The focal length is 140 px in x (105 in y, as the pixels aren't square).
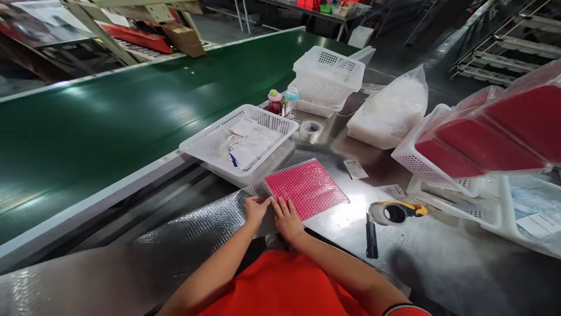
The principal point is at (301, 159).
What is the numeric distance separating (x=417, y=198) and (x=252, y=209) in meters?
0.710

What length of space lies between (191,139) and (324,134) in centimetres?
78.4

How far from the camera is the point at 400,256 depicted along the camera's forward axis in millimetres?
492

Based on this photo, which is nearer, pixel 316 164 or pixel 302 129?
pixel 316 164

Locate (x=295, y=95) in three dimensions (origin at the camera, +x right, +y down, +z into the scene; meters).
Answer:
(-0.026, -0.397, 0.650)

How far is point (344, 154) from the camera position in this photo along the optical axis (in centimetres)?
86.6

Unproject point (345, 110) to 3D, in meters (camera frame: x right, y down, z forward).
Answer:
(0.289, -0.418, 0.901)

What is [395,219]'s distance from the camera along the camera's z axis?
0.562 meters

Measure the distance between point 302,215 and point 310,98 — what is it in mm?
723

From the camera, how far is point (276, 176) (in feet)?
1.680

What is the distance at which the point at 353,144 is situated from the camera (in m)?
0.787

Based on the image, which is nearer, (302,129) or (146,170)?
(146,170)

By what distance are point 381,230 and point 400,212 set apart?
5.07 inches

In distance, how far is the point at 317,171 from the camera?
1.756 feet

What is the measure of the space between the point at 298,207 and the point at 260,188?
0.198 meters

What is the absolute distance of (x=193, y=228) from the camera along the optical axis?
0.527m

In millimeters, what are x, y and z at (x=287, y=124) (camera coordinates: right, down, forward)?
(-68, -219, 669)

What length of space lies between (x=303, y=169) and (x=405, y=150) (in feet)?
1.162

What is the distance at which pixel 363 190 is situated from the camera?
0.613m

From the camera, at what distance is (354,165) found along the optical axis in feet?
2.210
